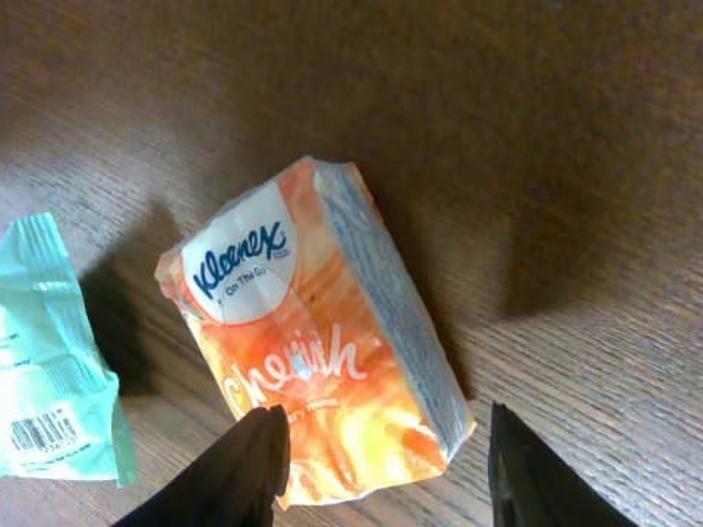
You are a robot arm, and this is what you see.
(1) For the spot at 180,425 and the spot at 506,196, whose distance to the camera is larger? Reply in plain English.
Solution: The spot at 180,425, it's more distant.
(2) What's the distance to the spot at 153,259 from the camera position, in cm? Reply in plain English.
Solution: Looks like 15.7 cm.
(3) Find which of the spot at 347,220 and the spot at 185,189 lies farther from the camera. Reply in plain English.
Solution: The spot at 185,189 is the more distant one.
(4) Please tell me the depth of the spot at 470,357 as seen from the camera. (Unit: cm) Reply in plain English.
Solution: About 12.2 cm from the camera.
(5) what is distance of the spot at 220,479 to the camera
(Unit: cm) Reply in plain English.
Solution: It's roughly 6.7 cm from the lens.
